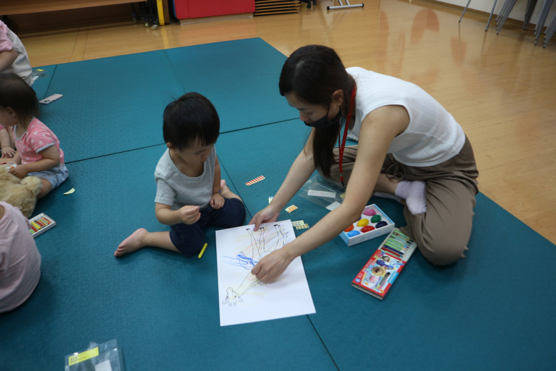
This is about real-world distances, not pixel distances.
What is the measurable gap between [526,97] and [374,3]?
12.5ft

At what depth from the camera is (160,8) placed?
4379 millimetres

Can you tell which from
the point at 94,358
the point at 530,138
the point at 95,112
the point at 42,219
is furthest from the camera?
the point at 95,112

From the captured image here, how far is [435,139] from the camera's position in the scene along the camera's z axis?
130cm

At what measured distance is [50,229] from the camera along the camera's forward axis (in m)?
1.49

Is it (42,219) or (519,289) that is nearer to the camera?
(519,289)

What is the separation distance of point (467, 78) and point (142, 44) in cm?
328

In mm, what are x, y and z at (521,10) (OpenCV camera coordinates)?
(2767, -1986, 3904)

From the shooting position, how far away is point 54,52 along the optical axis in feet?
12.1

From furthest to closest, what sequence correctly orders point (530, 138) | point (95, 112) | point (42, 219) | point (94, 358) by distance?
point (95, 112) > point (530, 138) > point (42, 219) > point (94, 358)

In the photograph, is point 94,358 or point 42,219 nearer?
point 94,358

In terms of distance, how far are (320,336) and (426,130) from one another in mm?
799

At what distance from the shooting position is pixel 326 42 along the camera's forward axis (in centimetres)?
371

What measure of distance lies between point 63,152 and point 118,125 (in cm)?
42

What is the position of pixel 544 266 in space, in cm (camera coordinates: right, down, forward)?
(96, 29, 123)

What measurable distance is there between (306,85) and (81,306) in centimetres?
106

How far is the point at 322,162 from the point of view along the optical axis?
1389mm

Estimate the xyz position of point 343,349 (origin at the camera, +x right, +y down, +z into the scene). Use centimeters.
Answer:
(19, 49, 103)

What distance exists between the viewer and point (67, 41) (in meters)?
4.07

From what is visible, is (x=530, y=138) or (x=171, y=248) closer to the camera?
(x=171, y=248)

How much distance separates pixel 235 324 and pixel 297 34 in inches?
142

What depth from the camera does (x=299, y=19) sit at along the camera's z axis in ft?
15.3

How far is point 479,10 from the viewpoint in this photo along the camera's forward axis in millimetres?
4426
